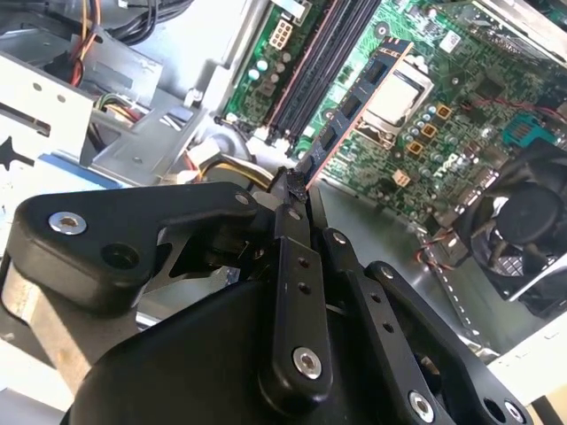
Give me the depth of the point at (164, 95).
11.7 inches
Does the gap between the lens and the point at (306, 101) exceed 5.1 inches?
Yes
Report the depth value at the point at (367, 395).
2.8 inches
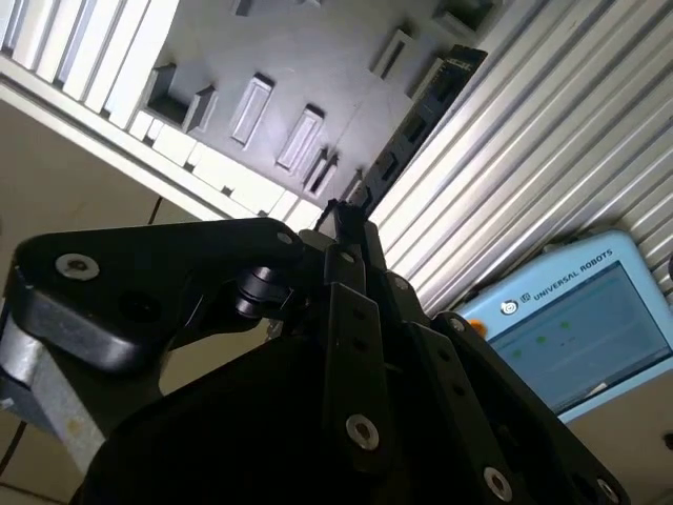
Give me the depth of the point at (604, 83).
13.4 inches
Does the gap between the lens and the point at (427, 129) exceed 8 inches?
No
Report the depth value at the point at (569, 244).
15.0 inches
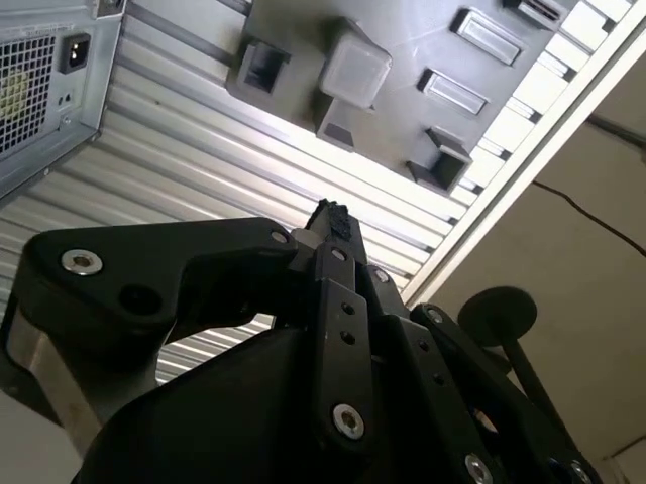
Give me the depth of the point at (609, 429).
82.8 inches
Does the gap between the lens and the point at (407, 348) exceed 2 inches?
Yes
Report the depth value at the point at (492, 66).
12.4 inches
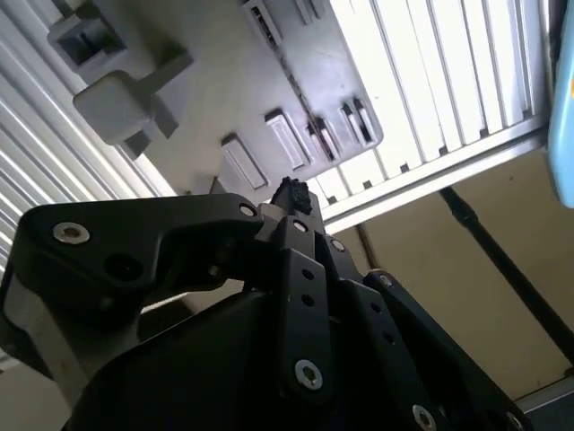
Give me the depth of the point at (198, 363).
2.5 inches
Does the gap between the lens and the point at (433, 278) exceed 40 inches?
Yes
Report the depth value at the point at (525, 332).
65.4 inches
